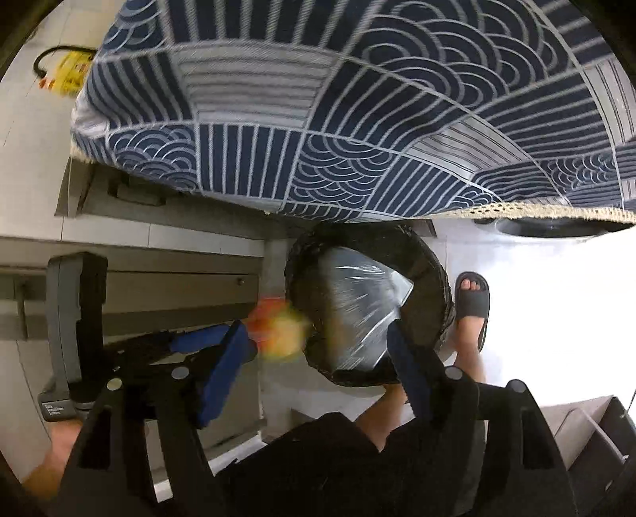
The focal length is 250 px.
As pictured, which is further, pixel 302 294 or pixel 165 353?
pixel 302 294

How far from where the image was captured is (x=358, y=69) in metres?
0.083

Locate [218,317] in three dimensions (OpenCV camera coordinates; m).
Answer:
(-0.390, 0.215, 0.919)

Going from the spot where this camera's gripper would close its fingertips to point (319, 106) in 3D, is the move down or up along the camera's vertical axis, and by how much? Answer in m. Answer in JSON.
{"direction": "up", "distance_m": 0.126}

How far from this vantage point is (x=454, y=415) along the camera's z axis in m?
0.058

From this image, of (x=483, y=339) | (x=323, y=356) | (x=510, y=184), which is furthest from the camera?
(x=483, y=339)

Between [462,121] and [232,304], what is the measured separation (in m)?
1.006

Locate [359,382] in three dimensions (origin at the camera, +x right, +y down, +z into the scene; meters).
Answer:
(0.063, 0.170, 0.319)

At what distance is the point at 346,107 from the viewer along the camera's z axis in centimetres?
11.8

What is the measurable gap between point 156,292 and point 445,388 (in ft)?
2.729

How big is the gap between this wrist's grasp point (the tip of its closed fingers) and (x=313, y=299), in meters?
0.280

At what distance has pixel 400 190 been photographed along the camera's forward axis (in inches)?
7.99

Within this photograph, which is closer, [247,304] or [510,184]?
[510,184]

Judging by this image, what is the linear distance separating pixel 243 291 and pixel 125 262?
53.4cm

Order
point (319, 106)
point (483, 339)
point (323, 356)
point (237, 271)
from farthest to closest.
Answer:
1. point (237, 271)
2. point (483, 339)
3. point (323, 356)
4. point (319, 106)

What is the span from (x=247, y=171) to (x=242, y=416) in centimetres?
127.9

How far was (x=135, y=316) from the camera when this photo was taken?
61.1 cm

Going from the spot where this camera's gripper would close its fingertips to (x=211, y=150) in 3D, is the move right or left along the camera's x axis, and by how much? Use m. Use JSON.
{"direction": "left", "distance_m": 0.077}

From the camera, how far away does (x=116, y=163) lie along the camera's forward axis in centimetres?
13.5

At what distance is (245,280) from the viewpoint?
103.3 cm

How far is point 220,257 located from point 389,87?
0.908 meters

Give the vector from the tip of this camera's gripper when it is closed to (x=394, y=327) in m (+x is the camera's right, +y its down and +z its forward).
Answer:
(0.038, -0.005, -0.015)

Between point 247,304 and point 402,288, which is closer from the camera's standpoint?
point 402,288

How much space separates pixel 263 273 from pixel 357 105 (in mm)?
1026

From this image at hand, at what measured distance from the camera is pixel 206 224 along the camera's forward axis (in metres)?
0.821

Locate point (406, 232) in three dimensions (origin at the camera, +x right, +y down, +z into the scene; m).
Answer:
(0.120, -0.042, 0.305)

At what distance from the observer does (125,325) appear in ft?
1.893
